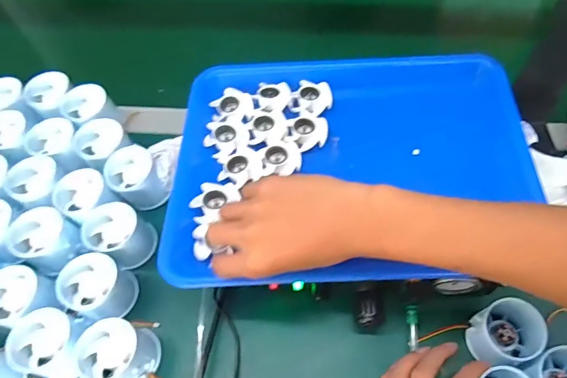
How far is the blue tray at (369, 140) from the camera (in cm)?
41.2
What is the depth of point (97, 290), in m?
0.374
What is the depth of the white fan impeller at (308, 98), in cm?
45.0
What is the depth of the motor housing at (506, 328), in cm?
37.6
